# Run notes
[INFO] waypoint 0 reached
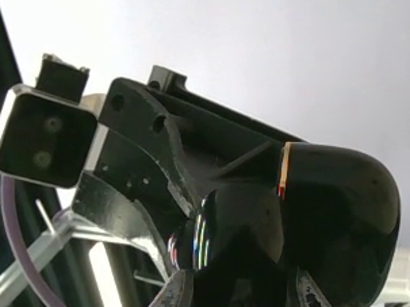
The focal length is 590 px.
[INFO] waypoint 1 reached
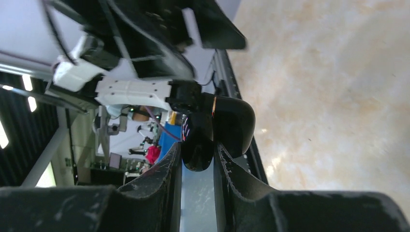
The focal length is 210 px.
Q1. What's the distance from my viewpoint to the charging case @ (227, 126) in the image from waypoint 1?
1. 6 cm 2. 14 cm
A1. 2

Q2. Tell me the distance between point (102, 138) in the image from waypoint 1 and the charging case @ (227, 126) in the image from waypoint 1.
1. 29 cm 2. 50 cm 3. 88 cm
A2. 3

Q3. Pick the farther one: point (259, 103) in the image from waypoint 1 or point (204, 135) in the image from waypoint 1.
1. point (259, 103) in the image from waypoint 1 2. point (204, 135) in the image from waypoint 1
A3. 1

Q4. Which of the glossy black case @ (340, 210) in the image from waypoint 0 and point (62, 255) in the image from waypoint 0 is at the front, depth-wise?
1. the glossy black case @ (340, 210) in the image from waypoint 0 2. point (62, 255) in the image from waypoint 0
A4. 1

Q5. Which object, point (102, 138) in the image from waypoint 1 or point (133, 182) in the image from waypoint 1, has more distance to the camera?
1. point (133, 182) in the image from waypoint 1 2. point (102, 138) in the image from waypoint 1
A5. 2

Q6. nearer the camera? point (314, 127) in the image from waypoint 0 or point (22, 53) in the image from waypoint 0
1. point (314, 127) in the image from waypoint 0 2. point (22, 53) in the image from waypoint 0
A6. 1

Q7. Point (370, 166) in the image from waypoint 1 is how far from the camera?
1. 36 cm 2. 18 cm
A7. 2

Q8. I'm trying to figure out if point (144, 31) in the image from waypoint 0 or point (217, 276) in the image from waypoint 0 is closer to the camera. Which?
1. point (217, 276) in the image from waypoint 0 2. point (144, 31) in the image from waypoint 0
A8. 1

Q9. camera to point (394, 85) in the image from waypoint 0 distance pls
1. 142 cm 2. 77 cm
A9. 2

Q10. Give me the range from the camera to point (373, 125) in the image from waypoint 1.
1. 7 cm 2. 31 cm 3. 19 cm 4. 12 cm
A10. 3

